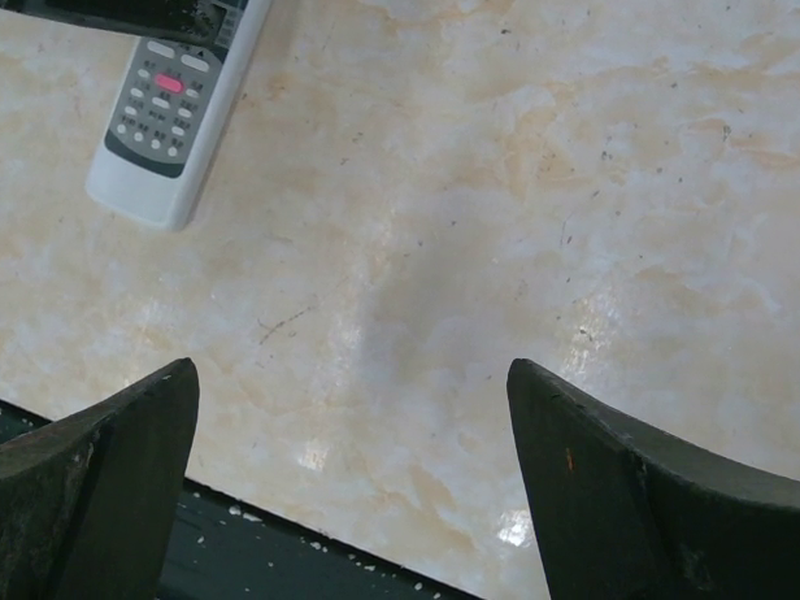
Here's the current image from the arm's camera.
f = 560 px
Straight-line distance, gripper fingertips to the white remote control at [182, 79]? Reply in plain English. roughly 7.5 inches
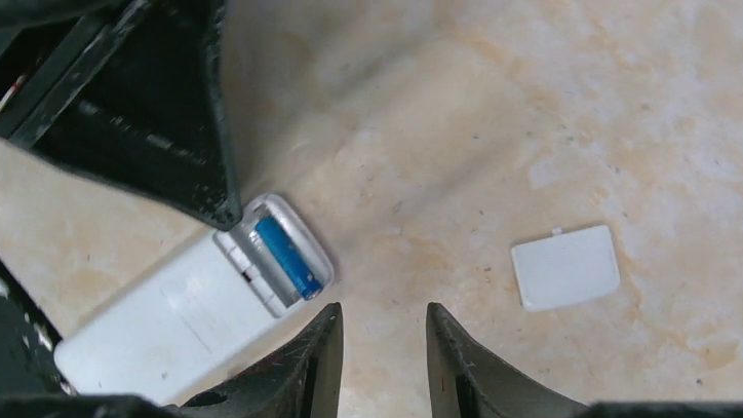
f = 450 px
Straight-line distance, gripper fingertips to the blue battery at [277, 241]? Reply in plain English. roughly 2.9 inches
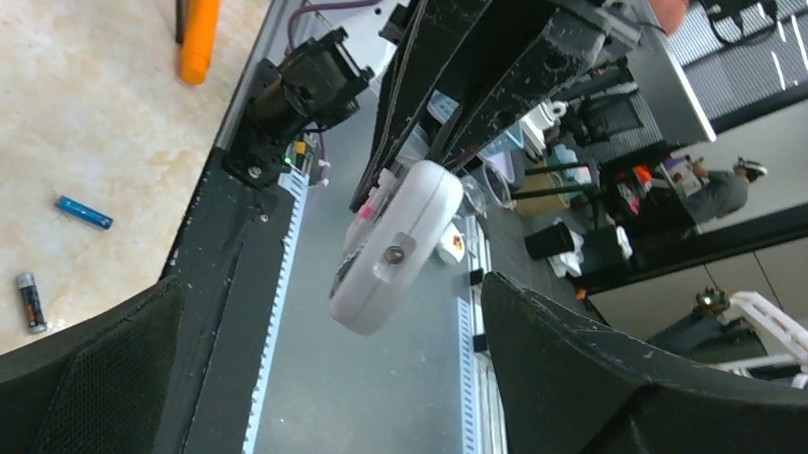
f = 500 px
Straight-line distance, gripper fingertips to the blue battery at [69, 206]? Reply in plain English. roughly 12.2 inches
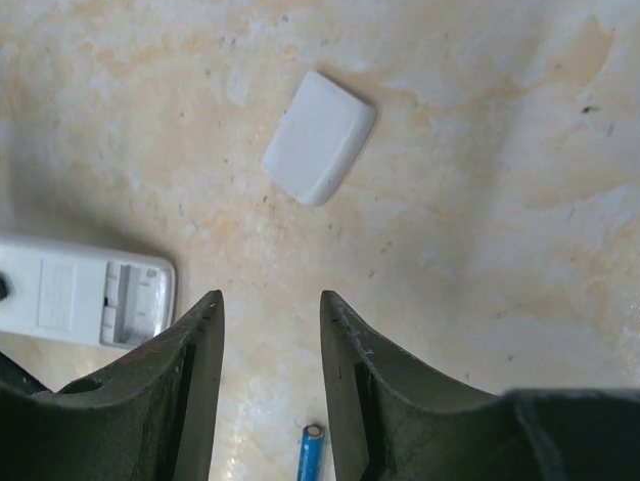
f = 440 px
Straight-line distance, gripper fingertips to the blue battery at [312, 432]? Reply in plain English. roughly 3.9 inches
